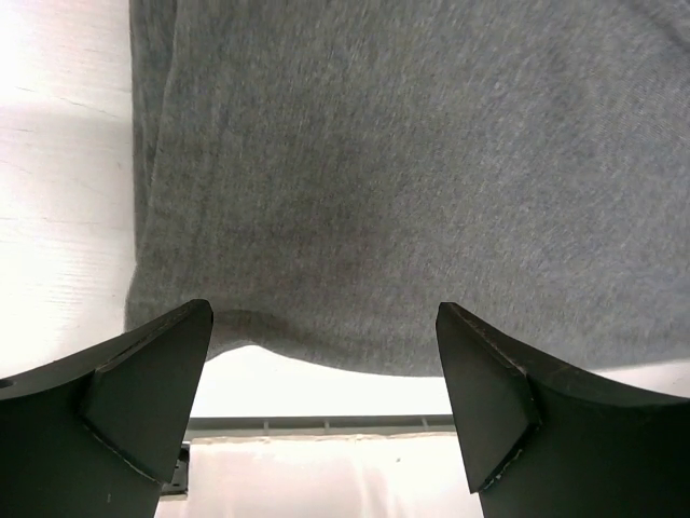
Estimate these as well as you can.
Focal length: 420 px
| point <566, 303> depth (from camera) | 25.7 cm |
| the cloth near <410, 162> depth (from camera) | 18.2 cm |
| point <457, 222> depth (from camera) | 20.9 cm |
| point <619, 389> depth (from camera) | 7.4 cm |
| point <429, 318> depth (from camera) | 23.8 cm |
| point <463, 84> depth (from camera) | 16.1 cm |
